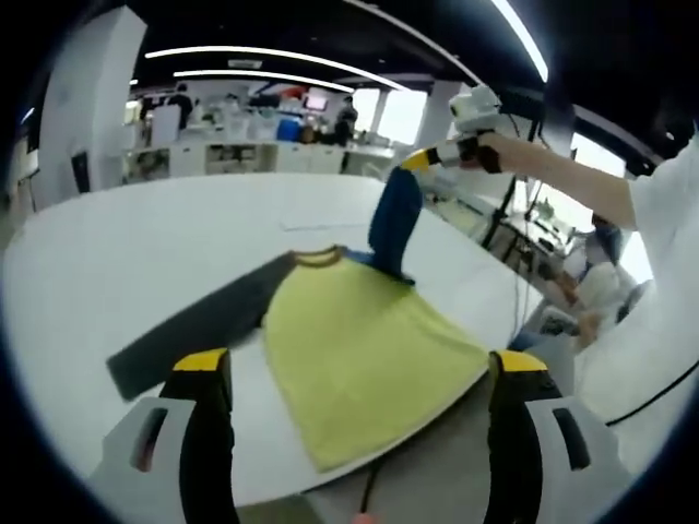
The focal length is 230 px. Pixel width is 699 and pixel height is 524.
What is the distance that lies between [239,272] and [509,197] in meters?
1.14

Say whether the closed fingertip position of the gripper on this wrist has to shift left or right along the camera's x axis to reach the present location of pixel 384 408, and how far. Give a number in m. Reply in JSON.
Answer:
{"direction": "right", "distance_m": 0.039}

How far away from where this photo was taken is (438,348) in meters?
0.39

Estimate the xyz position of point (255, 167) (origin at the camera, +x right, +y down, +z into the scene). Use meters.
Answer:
(-1.816, -1.546, 3.567)

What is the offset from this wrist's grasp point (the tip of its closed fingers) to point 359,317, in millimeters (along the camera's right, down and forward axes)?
(5, 63, 296)

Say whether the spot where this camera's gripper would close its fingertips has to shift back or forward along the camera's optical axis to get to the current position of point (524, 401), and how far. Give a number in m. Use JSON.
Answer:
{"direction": "back", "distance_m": 0.067}

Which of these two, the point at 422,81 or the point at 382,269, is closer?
the point at 382,269

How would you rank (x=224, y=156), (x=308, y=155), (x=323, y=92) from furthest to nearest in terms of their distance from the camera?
1. (x=323, y=92)
2. (x=224, y=156)
3. (x=308, y=155)

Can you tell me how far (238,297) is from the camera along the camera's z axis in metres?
0.38

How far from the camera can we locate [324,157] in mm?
2486

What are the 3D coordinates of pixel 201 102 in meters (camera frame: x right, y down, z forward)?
(-4.342, -4.246, 4.208)

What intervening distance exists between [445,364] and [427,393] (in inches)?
2.99

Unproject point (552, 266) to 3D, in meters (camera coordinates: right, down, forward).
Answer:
(1.783, 0.102, 1.585)

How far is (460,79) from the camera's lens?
10.915 feet

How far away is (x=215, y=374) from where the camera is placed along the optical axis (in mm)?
74

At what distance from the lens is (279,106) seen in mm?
4971

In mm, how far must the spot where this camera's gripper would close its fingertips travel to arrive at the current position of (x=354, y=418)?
209

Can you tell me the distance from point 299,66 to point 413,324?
7.25m

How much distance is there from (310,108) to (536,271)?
5.33 meters

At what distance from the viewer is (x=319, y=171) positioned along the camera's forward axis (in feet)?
8.39

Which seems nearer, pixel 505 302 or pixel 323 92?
pixel 505 302

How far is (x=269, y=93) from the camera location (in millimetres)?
5152

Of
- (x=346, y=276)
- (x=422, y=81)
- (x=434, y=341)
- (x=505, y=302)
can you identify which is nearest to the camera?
(x=434, y=341)

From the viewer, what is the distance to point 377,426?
0.25m

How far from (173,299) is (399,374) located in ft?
1.38

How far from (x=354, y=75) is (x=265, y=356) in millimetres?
7559

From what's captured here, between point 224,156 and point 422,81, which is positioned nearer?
point 224,156
